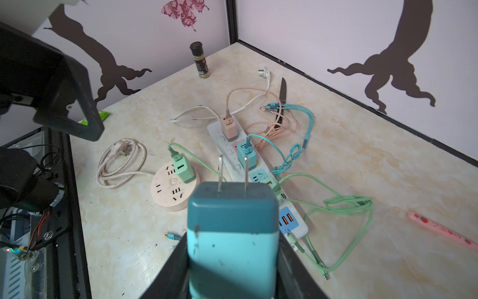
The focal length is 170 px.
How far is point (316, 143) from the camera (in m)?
0.409
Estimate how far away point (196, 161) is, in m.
0.416
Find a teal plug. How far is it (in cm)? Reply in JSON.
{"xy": [232, 220], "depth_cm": 7.2}
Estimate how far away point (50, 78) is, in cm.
16.1
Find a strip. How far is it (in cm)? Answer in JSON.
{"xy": [227, 152], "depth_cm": 38.5}
